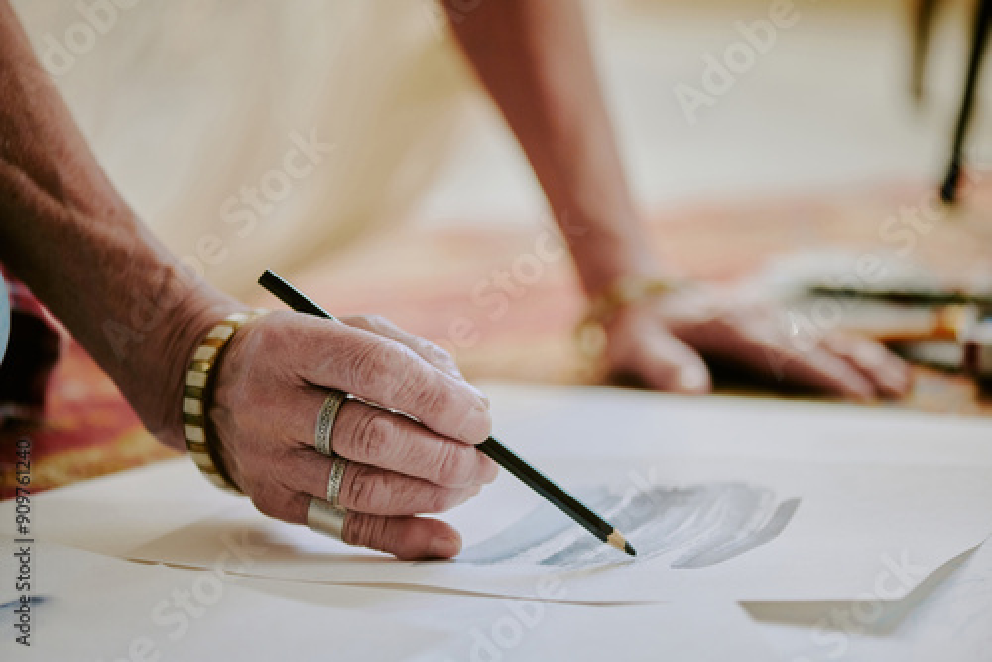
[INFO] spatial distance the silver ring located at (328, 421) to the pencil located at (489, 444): 5.6 centimetres.
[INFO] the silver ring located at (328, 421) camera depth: 47.3 centimetres.
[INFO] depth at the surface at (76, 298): 53.8 centimetres.
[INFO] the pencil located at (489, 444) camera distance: 48.0 centimetres.
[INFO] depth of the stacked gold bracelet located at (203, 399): 49.9 centimetres.
